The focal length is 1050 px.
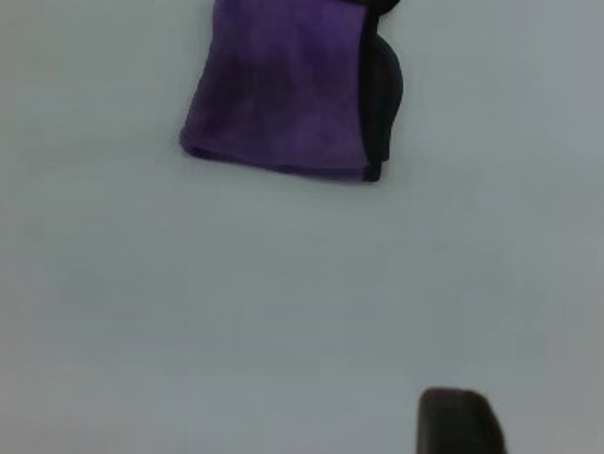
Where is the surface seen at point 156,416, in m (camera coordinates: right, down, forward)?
(-0.067, 0.087, 0.488)

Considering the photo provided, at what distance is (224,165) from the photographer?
555mm

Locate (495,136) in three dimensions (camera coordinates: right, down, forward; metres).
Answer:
(0.104, -0.049, 0.569)

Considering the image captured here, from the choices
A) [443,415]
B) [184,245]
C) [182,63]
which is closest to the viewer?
[443,415]

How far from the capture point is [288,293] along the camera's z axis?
521mm

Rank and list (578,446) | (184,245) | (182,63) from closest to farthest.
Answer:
(578,446)
(184,245)
(182,63)

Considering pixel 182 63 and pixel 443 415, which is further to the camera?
pixel 182 63

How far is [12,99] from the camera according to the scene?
0.572 meters

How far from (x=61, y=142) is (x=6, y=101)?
0.043m

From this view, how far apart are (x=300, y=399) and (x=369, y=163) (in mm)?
132

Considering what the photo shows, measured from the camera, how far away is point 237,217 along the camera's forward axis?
54.0 cm

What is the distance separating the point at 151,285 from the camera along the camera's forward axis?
0.520 metres

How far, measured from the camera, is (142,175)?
55.0 centimetres

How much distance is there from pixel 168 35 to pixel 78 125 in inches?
3.05

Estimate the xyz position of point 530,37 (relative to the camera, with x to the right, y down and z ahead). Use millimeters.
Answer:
(130, -108, 603)

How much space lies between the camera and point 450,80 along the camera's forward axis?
23.09 inches

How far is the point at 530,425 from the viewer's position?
0.493m

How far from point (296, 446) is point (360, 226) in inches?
4.68

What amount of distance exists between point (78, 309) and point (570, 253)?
245 mm

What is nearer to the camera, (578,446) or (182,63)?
(578,446)

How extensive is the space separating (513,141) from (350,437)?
0.187m

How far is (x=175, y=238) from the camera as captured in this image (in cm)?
53.3

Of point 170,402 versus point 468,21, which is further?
point 468,21
